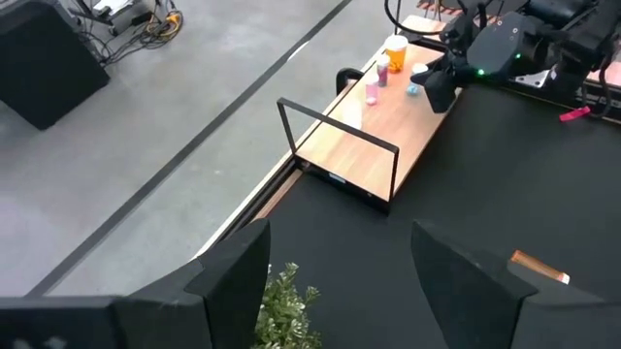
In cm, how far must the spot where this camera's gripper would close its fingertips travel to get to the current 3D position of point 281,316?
24.0

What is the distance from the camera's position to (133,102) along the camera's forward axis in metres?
2.214

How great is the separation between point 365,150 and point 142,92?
7.285ft

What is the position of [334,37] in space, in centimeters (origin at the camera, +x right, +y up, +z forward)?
(15.7, 104.1, 232.4)

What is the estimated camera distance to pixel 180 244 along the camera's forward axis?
1.516 metres

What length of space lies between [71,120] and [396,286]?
2.560m

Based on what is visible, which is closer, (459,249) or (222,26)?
(459,249)

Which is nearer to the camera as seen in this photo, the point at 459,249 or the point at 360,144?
the point at 459,249

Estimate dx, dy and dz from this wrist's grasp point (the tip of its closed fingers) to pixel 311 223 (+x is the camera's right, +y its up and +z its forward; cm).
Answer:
(-1.2, -6.3, 45.1)

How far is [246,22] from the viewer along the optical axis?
8.527 feet

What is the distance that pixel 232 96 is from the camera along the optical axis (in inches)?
82.74

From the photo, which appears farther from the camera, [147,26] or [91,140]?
[147,26]

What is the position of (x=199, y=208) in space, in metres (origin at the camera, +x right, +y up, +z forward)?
(-0.587, -0.162, 1.621)

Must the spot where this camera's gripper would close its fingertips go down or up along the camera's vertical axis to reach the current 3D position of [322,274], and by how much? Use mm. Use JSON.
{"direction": "down", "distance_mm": 138}

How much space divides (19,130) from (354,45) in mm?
2440

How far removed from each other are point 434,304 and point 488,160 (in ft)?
1.892

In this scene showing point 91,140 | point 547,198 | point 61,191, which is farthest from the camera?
point 91,140

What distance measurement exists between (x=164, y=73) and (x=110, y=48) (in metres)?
0.721

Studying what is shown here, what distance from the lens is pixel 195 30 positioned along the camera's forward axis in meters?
2.639

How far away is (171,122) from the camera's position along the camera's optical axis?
2036mm

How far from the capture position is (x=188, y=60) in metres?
2.407

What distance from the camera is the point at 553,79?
612 mm

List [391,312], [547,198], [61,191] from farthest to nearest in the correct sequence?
[61,191], [547,198], [391,312]

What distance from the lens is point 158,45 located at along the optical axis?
2590 mm

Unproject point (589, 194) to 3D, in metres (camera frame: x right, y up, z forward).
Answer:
(0.461, -0.028, 0.519)

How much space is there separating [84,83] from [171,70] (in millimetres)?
599

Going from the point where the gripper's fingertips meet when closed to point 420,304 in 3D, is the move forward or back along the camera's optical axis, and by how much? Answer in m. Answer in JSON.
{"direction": "forward", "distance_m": 0.353}
